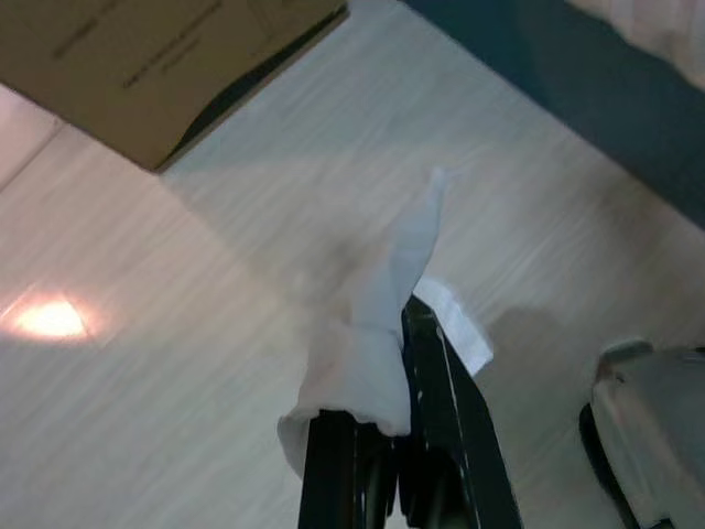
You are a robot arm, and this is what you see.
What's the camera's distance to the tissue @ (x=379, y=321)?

~7.6 cm.

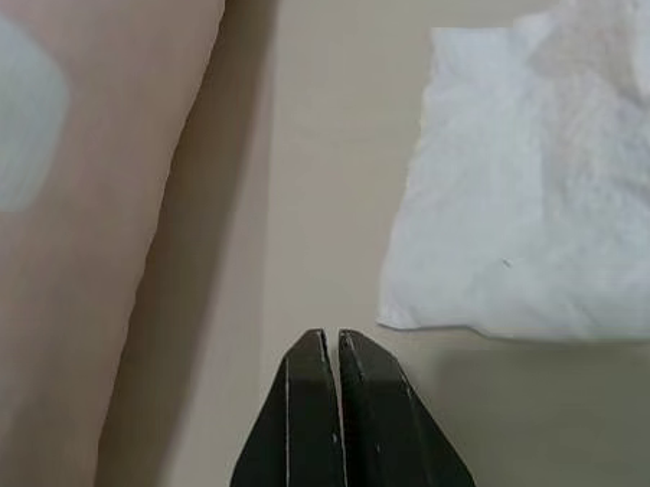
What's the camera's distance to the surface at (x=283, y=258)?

~14.2 cm.

